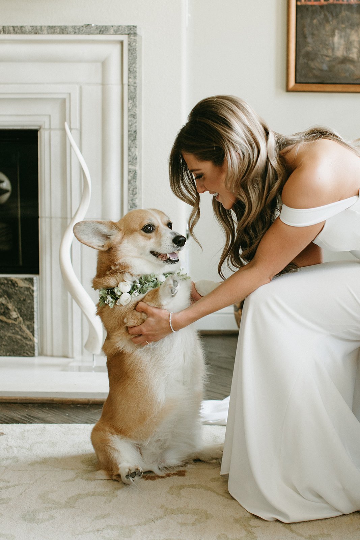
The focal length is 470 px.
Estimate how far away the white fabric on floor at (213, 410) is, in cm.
186.0
